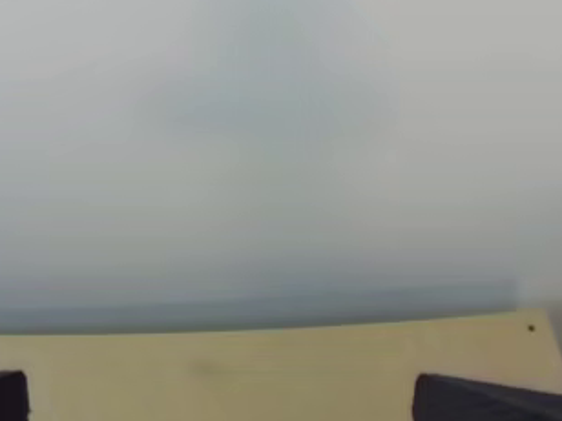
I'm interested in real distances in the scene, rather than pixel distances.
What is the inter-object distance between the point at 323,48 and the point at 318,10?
31mm

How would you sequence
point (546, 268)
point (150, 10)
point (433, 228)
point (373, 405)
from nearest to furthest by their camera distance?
point (150, 10)
point (373, 405)
point (433, 228)
point (546, 268)

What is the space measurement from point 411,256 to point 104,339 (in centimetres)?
29.4

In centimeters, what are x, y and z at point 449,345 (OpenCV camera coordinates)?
(14.9, 11.7, 52.9)

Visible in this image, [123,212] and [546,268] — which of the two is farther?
[546,268]

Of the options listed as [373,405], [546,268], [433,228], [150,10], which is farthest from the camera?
[546,268]

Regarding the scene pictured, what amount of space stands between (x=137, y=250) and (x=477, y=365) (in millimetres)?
315

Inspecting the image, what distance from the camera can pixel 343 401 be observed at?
1.613ft

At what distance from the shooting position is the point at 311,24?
1.371ft

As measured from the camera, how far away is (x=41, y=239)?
20.70 inches

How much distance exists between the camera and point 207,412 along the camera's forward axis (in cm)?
48.4

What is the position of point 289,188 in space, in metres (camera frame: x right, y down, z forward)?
(0.007, -0.018, 0.516)

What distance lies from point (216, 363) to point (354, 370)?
0.117 metres

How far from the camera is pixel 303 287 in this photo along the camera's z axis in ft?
1.966

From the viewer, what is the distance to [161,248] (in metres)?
0.546

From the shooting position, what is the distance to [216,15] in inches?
15.99

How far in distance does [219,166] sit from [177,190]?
42 mm

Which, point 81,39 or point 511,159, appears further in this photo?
point 511,159

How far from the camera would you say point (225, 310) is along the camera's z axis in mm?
612

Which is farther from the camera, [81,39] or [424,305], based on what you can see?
[424,305]

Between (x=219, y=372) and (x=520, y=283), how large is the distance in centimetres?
34.3

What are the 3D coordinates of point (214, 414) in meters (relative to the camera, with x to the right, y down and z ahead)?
(-0.052, 0.164, 0.482)

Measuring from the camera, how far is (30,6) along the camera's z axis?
0.381 meters
